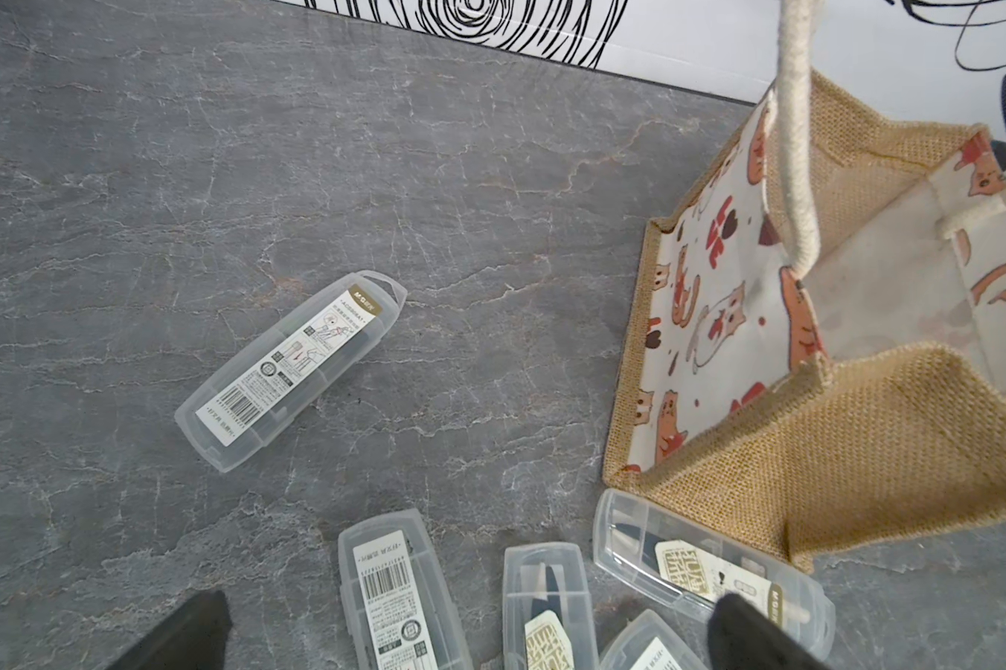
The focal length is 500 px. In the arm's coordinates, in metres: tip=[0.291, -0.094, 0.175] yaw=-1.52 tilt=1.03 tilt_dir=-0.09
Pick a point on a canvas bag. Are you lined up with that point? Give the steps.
Canvas bag: pixel (936, 435)
Going straight down, the gripper lands at: (393, 634)
Offset right in the image ≈ 0.211 m
Offset up in the image ≈ 0.065 m
Image right, in the arm's axes = (cos(yaw), sin(yaw)) = (cos(-1.52), sin(-1.52)) = (0.051, -0.999)
Image up, in the arm's axes = (-sin(yaw), cos(yaw)) = (0.999, 0.051)
Move = offset right × image right + offset up × image up = 0.211 × (0.051, -0.999) + 0.065 × (0.999, 0.051) = (0.076, -0.207) m
Goal = tip + move = (0.291, -0.094) + (0.076, -0.207) = (0.367, -0.301) m
Length of the move = √(0.076² + (-0.207)²) = 0.221 m
Lined up (within 0.02 m)? 0.221 ≥ 0.02, so no
